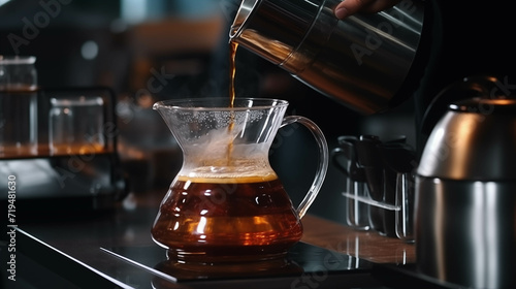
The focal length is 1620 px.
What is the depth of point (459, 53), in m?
1.681
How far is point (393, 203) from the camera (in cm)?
174.1
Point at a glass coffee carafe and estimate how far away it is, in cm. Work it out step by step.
Location: (230, 183)
Edge pixels: (224, 261), (236, 98)
Apparent size = √((236 - 224)² + (261 - 98)²) = 163 px
Physical size ≈ 15.6 cm
Depth = focal length · physical size / apparent size = 1620 · 15.6 / 163 = 155.0 cm
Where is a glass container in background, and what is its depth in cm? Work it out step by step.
Location: (76, 125)
Edge pixels: (70, 154), (83, 96)
Apparent size = √((83 - 70)² + (154 - 96)²) = 59 px
Physical size ≈ 7.8 cm
Depth = focal length · physical size / apparent size = 1620 · 7.8 / 59 = 214.2 cm
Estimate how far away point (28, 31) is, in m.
2.242
